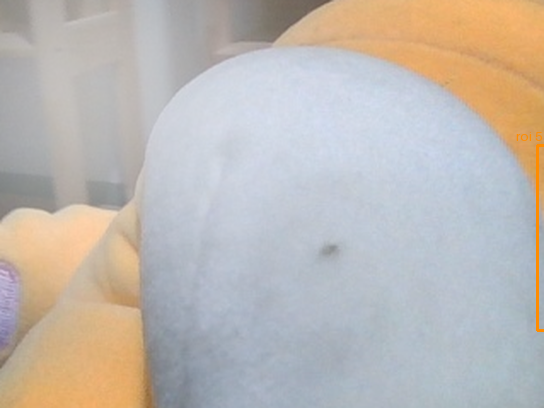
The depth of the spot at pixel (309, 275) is 6.7 centimeters.
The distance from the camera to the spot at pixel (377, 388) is 6.4 centimeters.
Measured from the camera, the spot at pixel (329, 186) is 6.9 centimeters away.
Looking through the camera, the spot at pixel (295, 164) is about 7.0 centimeters away.
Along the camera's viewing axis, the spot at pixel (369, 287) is 6.6 centimeters out.
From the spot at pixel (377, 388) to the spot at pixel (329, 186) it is 2.0 centimeters.
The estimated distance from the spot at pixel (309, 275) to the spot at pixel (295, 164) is 1.2 centimeters.
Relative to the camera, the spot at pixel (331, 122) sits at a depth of 7.2 centimeters.
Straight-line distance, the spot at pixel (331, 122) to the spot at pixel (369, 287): 1.8 centimeters.
